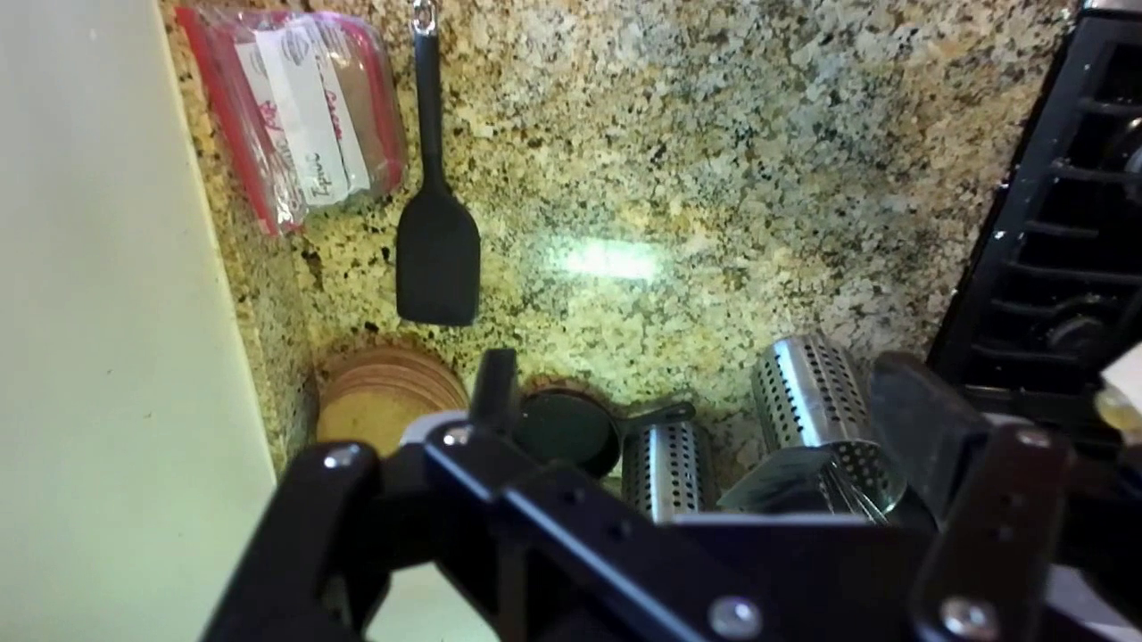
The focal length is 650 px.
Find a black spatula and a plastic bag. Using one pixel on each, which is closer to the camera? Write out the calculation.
Black spatula: at (438, 234), depth ≈ 71.8 cm
Plastic bag: at (295, 65), depth ≈ 56.2 cm
Comparison: 56.2 < 71.8
Answer: plastic bag
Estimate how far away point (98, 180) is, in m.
0.507
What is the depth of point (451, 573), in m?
0.114
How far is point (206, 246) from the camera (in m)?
0.638
